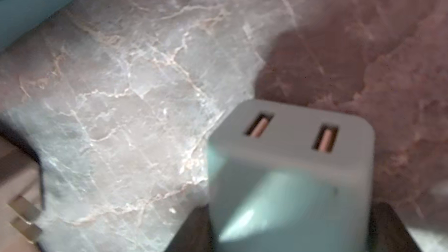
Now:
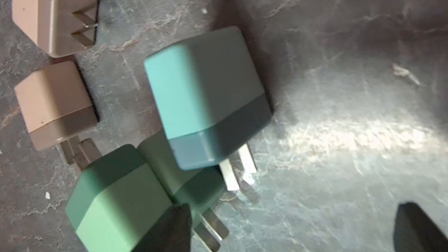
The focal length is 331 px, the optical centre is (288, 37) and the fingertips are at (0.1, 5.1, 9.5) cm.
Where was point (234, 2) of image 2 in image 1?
[206, 210]
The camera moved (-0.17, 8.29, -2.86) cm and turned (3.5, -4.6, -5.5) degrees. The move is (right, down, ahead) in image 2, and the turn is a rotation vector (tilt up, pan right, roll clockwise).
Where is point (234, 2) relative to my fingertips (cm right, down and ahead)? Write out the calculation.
In image 1: (206, 210)
Lens distortion: small
With the camera's turn undone = (206, 210) rotated by (-3.5, 4.6, 5.5) degrees = (214, 225)
Parallax in y = 225 − 2 = 223 px
Pixels from centre = 225 − 37 = 188 px
Depth = (focal length × move down − pixels from centre × move ahead) ÷ parallax = (331 × 8.29 − 188 × (-2.86)) ÷ 223 = (2743.99 − (-537.68)) ÷ 223 = 3281.67 ÷ 223 = 14.7 cm
Right of the camera = (x − centre x) × depth ÷ focal length = (234 − 288) × 14.7 ÷ 331 = -2.4 cm
Down from the camera = (y − centre y) × depth ÷ focal length = (2 − 37) × 14.7 ÷ 331 = -1.6 cm
Offset = (right, down, depth) − fingertips = (-2.4, -1.6, 14.7) − (0.1, 5.1, 9.5) = (-2.5, -6.7, 5.2) cm
If I closed now, would that point be between the fingertips? no
